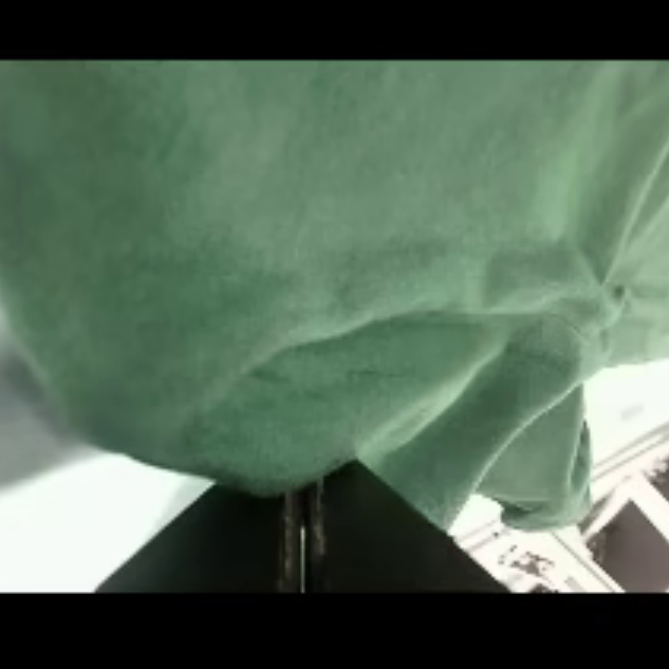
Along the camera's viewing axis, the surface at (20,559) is 144 mm out.
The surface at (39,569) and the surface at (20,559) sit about 7 mm from each other.
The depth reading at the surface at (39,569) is 150 mm.
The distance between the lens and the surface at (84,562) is 159 mm.
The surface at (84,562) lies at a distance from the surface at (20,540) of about 21 mm.
